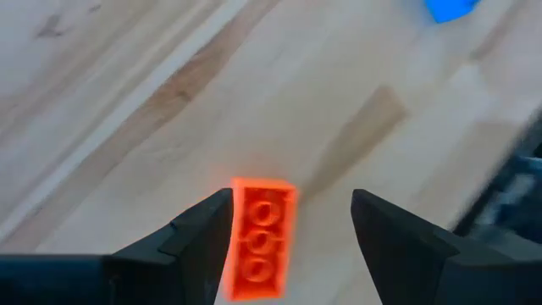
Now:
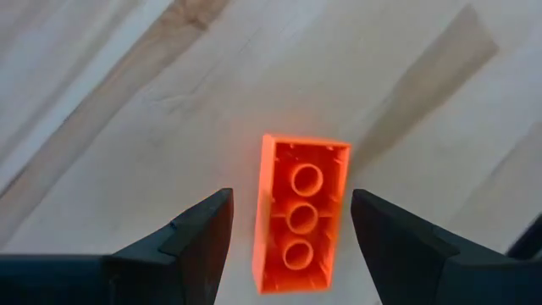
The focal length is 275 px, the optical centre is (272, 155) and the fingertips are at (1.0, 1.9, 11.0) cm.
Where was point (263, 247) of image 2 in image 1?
[232, 265]
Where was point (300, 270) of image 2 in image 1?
[261, 282]
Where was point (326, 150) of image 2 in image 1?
[278, 192]
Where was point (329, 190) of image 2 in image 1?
[282, 221]
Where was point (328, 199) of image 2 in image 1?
[281, 227]
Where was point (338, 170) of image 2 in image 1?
[287, 206]
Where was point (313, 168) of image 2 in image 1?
[269, 205]
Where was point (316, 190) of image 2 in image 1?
[271, 221]
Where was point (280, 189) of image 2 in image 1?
[245, 221]
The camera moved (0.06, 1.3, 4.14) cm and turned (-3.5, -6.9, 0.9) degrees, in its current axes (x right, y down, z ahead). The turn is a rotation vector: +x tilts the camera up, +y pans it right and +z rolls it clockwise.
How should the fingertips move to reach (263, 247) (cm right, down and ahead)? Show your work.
Same point in image 1: (232, 265)
Lens distortion: small
Without the rotation = (232, 265) rotated by (3.5, 6.9, -0.9) degrees = (267, 245)
Shift in x = 267 - 263 = 4 px, too small to triangulate
Depth by eye ≈ 11.5 cm
Right of the camera = (x - centre x) · depth / focal length = (263 - 272) · 11.5 / 275 = -0.4 cm
Down from the camera = (y - centre y) · depth / focal length = (247 - 155) · 11.5 / 275 = 3.8 cm
From the fingertips = (right, down, depth) - fingertips = (-0.4, 3.8, 11.5) - (1.0, 1.9, 11.0) = (-1.4, 1.9, 0.5) cm
Between the fingers? no
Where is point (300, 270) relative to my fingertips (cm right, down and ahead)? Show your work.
Same point in image 1: (261, 282)
Lens distortion: small
Without the rotation = (261, 282) rotated by (3.5, 6.9, -0.9) degrees = (296, 262)
Shift in y = 262 - 270 = -8 px, too small to triangulate
Depth by eye ≈ 12.0 cm
Right of the camera = (x - centre x) · depth / focal length = (300 - 272) · 12.0 / 275 = 1.2 cm
Down from the camera = (y - centre y) · depth / focal length = (270 - 155) · 12.0 / 275 = 5.0 cm
From the fingertips = (right, down, depth) - fingertips = (1.2, 5.0, 12.0) - (1.0, 1.9, 11.0) = (0.2, 3.1, 1.0) cm
Between the fingers? no
